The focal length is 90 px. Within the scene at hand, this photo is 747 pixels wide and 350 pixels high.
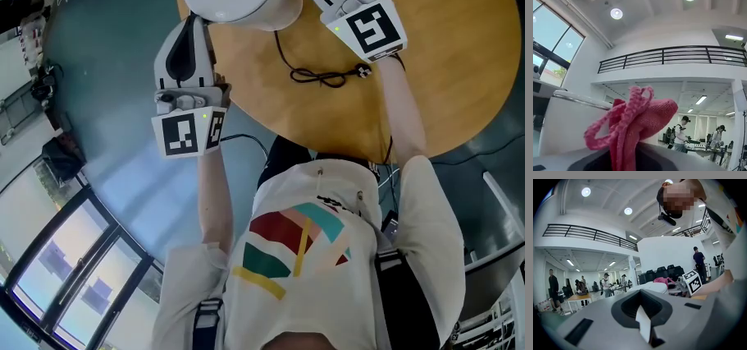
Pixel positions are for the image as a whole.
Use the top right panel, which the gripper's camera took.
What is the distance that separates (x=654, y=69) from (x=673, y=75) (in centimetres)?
65.9

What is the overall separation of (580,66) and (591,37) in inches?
64.97

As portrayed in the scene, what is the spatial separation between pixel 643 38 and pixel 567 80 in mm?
3813

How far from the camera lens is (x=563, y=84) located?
2594 mm

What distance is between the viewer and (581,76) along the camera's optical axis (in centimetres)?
333.4

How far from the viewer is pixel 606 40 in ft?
14.172

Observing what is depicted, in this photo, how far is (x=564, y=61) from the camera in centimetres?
273.0

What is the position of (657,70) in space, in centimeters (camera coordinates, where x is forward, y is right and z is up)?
(281.7, 57.1, 48.9)

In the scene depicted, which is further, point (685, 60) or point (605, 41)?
point (605, 41)

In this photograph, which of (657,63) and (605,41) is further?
(605,41)

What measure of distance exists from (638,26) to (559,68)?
427.6 cm

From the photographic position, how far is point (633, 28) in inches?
172.13

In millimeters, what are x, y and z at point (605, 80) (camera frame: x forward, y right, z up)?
(3548, -1467, 234)

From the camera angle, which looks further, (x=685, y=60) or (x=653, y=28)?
(x=653, y=28)

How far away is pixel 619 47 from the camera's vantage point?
4318mm

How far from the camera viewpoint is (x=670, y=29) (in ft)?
11.933

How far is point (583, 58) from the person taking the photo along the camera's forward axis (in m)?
3.413
